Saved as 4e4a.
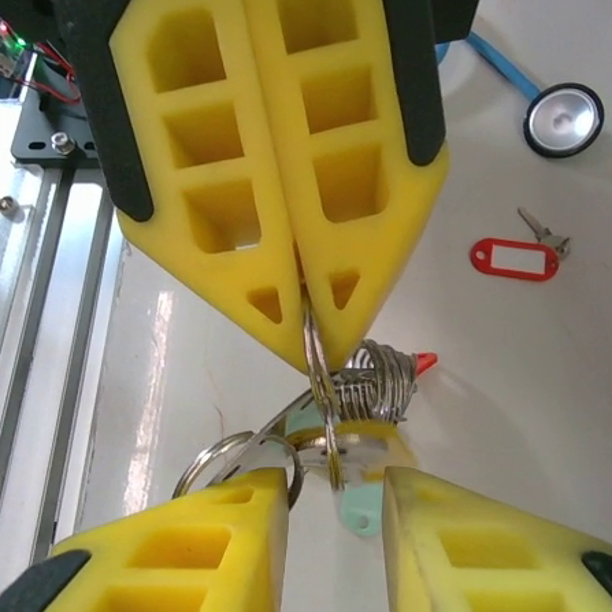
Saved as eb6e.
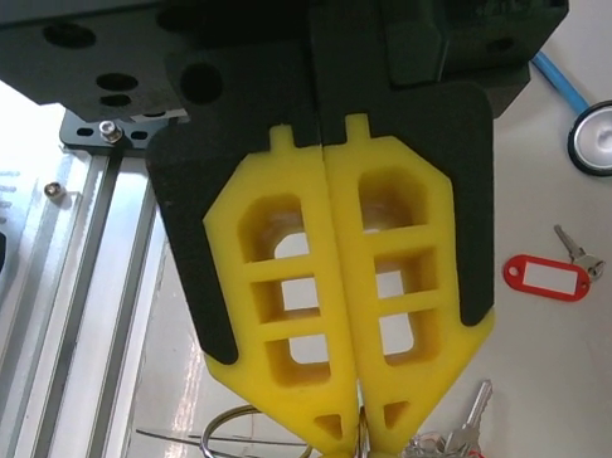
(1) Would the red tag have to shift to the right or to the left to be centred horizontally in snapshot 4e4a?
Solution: Left.
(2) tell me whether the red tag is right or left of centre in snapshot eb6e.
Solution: Right.
